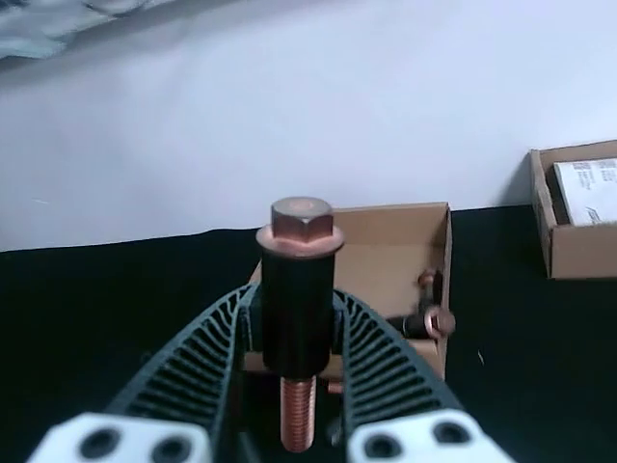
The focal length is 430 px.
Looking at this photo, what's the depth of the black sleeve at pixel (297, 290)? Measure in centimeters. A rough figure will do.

11 cm

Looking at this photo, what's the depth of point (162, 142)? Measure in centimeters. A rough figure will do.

47 cm

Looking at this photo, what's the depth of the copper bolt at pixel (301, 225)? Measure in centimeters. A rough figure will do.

11 cm

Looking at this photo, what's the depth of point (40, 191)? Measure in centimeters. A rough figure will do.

56 cm

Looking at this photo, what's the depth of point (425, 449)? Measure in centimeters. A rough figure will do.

7 cm

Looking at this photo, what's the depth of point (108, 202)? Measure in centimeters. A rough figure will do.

54 cm

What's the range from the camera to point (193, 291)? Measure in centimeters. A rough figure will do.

44 cm

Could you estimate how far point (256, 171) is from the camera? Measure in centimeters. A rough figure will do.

46 cm

